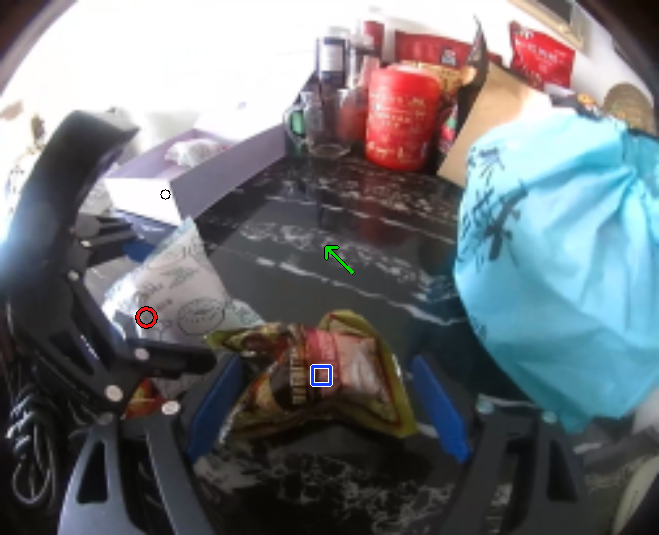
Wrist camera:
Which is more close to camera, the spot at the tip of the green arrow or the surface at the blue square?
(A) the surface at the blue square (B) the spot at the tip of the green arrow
(A)
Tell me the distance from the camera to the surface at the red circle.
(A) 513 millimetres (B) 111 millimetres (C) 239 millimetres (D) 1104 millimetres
(B)
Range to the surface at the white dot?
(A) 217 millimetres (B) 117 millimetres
(A)
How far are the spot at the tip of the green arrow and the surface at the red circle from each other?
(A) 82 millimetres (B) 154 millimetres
(B)
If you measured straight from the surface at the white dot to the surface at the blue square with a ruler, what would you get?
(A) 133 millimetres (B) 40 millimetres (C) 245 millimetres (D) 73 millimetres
(C)
